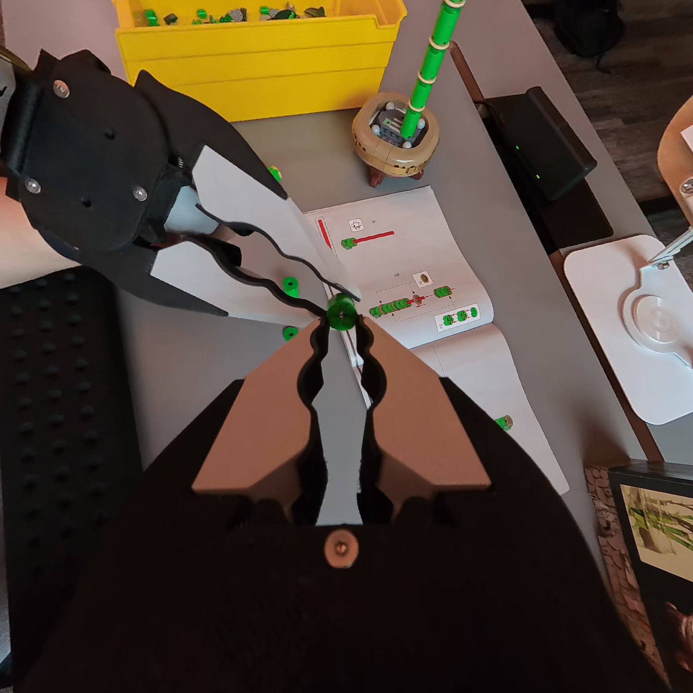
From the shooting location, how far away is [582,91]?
5.047 ft

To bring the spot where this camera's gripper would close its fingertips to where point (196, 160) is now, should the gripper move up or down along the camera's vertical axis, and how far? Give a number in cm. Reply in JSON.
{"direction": "up", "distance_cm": 7.0}

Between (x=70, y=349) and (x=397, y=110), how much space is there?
0.414 m

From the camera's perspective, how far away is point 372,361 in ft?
0.339

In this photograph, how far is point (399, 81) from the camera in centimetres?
41.6

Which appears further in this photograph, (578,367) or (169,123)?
(578,367)

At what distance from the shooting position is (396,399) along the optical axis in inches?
3.42

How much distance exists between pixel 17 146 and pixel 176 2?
0.462 meters

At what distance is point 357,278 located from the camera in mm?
334

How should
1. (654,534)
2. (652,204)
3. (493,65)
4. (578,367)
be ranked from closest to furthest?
1. (654,534)
2. (578,367)
3. (493,65)
4. (652,204)

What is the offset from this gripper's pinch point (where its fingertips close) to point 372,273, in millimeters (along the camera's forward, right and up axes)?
(184, 32, 71)

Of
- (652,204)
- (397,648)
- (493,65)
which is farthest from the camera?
(652,204)

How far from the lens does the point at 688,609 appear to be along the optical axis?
0.231 metres

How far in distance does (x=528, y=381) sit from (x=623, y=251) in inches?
9.45

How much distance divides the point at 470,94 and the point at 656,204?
1672 millimetres

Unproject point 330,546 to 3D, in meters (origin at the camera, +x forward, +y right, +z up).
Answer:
(0.051, -0.003, -0.035)

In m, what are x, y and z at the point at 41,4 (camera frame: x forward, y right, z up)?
(0.373, -0.391, 0.439)

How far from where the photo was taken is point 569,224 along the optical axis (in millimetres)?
392

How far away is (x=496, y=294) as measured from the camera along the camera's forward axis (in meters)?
0.353

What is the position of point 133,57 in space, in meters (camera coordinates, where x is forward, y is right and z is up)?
(0.274, -0.201, 0.272)

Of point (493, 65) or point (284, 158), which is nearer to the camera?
point (284, 158)

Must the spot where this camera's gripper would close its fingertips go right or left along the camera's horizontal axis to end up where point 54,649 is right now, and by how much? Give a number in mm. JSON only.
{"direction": "left", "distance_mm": 41}

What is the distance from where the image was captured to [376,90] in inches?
14.82

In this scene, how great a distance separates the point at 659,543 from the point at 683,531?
1.02 inches

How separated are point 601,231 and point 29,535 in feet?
2.247

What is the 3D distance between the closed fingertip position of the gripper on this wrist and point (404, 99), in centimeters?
33.8

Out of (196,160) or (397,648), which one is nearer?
(397,648)
